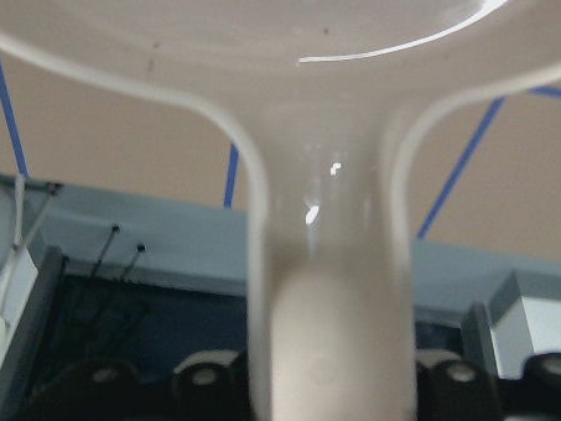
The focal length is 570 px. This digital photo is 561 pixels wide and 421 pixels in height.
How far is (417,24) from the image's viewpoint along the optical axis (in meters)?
0.193

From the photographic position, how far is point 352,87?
0.512 feet

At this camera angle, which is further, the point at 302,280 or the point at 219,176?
the point at 219,176

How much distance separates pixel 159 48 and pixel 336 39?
0.193 feet

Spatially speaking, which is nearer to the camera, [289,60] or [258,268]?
[258,268]

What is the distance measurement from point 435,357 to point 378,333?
12 mm

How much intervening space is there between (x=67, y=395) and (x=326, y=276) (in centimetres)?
5.5

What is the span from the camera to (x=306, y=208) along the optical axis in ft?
0.418

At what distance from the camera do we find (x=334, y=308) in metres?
0.118

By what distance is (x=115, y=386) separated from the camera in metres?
0.104

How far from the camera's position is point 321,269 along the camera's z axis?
12.2 cm

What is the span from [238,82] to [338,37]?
1.84 inches

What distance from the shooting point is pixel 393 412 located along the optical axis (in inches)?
4.39

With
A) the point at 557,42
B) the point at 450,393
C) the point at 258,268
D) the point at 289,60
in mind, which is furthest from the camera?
the point at 289,60

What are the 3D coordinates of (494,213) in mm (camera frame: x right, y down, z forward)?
(222, 3, 598)

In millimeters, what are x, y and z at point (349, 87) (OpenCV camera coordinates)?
(19, -34, 156)

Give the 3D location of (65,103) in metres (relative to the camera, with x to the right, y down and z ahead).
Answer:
(-0.201, -0.100, 0.527)

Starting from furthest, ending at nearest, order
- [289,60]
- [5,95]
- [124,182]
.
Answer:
1. [124,182]
2. [5,95]
3. [289,60]

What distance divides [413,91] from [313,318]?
0.246 ft

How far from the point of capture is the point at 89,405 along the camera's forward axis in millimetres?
98

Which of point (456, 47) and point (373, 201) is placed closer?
point (373, 201)

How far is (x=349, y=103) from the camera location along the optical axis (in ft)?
0.476

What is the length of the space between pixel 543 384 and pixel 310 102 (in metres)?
0.082
